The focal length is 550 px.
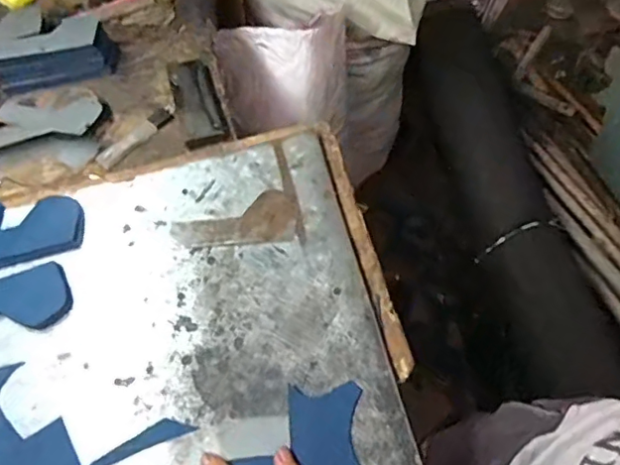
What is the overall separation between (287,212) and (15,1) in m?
0.656

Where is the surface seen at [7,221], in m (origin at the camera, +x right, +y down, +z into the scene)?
(-0.344, -0.012, 0.622)

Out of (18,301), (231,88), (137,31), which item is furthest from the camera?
(231,88)

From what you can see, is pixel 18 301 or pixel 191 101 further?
pixel 191 101

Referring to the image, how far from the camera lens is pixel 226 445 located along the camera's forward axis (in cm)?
48.6

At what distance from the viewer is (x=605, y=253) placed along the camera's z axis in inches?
59.74

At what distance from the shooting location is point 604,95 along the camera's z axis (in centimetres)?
166.8

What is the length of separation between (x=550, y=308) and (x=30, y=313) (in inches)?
51.08

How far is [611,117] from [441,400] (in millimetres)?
980

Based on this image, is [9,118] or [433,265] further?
[433,265]

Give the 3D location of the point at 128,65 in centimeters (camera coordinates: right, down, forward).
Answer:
(-26.1, -24.0, 79.0)

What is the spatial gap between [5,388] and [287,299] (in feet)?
0.926

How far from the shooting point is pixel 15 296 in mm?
570

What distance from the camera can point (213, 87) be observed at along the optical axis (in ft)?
2.412

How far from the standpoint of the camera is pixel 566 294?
1485 millimetres

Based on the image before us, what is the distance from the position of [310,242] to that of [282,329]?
98mm

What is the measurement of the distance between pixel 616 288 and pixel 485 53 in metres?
0.764

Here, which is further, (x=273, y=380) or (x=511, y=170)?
(x=511, y=170)

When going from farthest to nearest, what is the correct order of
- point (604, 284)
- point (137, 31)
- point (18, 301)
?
point (604, 284), point (137, 31), point (18, 301)

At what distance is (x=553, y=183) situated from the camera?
1643 millimetres

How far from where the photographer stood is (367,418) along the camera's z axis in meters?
0.489

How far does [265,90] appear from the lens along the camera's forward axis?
107.8cm

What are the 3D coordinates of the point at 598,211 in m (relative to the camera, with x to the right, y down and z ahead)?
(0.812, -0.059, 1.575)
